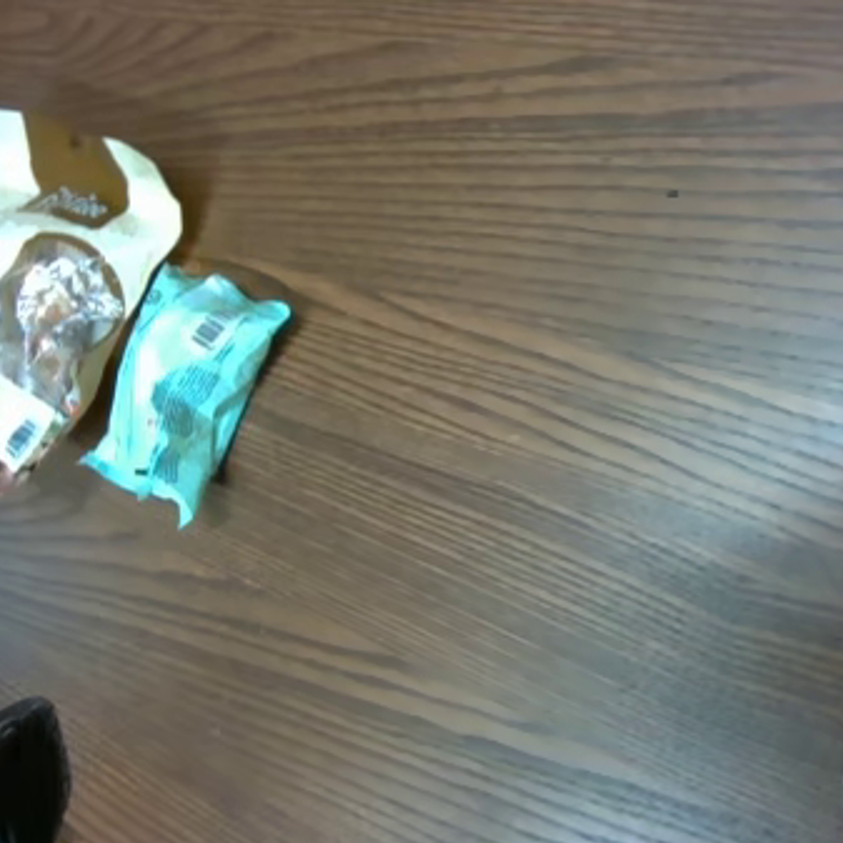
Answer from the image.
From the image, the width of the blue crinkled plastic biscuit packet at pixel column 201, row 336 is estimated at 6.3 cm.
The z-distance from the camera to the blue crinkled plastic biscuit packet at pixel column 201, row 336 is 39.9 cm.
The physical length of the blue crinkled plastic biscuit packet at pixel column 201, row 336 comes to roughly 12.0 cm.
